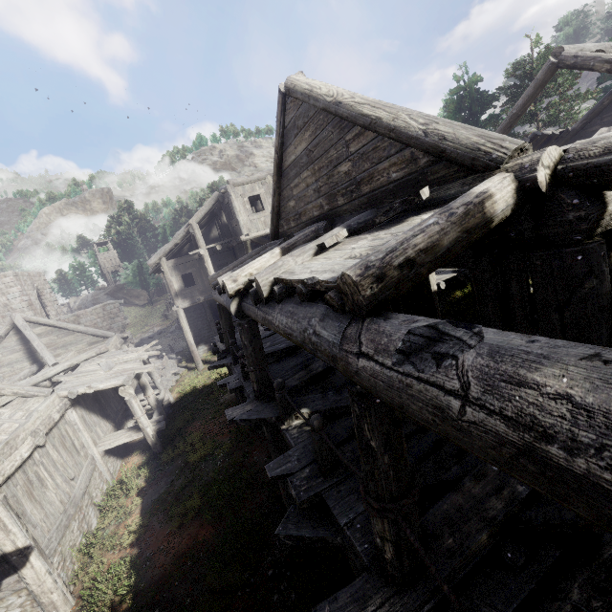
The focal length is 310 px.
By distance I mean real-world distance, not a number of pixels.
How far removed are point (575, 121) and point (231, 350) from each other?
75.5 feet

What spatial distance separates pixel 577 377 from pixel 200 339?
77.9 ft

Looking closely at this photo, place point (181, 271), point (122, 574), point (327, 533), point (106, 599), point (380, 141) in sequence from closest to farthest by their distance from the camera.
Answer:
point (327, 533) → point (380, 141) → point (106, 599) → point (122, 574) → point (181, 271)

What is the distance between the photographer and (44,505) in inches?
358

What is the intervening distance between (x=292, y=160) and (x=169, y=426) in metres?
13.5

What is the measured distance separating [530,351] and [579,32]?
117392 mm

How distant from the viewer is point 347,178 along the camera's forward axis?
18.4ft

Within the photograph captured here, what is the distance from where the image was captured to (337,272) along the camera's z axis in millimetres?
2945

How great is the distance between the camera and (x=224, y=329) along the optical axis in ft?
34.5

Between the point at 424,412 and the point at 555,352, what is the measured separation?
0.66 metres

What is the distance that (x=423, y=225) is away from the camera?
2.66 m

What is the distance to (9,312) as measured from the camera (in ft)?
79.2

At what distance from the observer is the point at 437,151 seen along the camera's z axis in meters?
3.69

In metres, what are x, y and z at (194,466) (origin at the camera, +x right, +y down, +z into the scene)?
(-4.05, 5.83, 11.13)

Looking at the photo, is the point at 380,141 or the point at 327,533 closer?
the point at 327,533

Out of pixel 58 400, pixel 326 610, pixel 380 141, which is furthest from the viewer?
pixel 58 400

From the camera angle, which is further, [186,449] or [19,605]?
[186,449]

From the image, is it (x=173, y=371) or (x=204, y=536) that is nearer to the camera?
(x=204, y=536)

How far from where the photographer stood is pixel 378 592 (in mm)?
2637

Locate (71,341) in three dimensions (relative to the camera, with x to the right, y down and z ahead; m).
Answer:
(-14.92, 2.28, 19.45)

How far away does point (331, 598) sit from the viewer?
8.90ft

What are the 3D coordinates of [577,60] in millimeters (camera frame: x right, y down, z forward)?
(8029, -7264, 9062)

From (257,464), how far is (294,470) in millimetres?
6050
